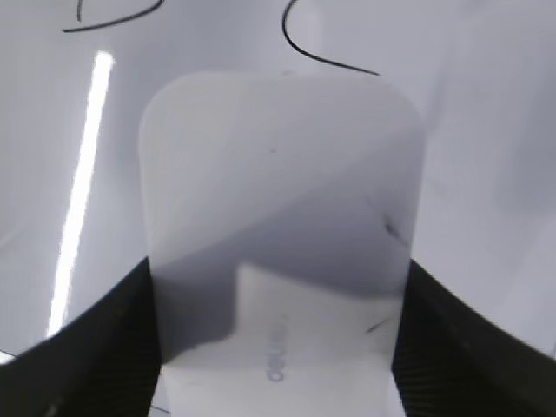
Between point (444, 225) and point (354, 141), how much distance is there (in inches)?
6.71

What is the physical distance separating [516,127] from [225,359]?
0.200 meters

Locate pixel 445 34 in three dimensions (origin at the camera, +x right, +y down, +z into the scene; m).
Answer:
(0.086, -0.082, 0.223)

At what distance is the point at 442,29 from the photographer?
22.3 cm

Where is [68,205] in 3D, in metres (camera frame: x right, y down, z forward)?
(-0.140, 0.009, 0.284)

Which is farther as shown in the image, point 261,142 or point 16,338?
point 16,338

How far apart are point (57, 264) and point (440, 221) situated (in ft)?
0.835

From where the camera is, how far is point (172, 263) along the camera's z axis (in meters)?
0.103

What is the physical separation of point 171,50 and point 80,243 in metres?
0.144

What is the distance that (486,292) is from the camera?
254mm

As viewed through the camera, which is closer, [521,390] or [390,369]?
[521,390]

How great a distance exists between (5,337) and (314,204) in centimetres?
33.0

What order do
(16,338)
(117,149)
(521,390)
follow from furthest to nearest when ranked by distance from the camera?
(16,338), (117,149), (521,390)

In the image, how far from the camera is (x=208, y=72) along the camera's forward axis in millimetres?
247

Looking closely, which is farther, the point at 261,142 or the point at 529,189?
the point at 529,189

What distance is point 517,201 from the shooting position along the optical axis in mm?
238

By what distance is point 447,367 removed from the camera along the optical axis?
0.264 ft

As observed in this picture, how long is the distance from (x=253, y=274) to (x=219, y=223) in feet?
0.048

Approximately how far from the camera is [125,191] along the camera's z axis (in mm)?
275

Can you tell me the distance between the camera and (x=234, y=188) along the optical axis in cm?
10.0

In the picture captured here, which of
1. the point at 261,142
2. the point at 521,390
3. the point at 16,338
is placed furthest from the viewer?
the point at 16,338

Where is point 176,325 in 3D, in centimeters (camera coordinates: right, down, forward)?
(-2.6, 3.3, 10.7)

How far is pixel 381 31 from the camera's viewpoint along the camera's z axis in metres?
0.227
